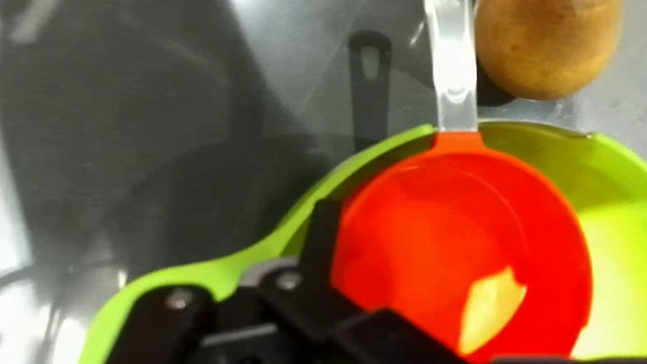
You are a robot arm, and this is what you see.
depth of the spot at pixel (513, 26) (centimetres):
23.6
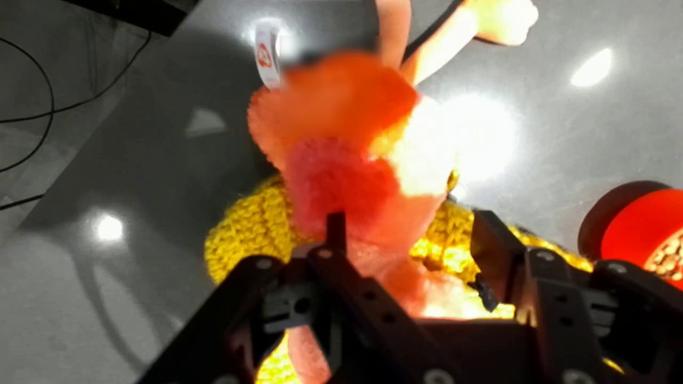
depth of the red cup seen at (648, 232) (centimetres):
19.8
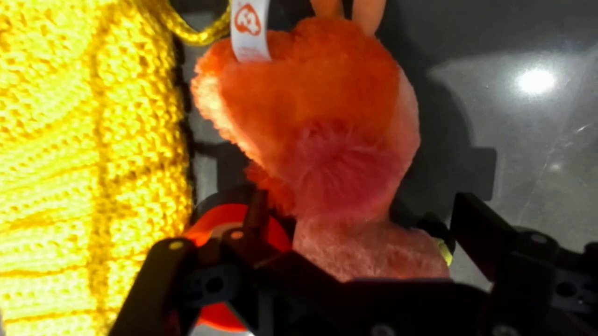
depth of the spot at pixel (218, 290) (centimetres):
11.4
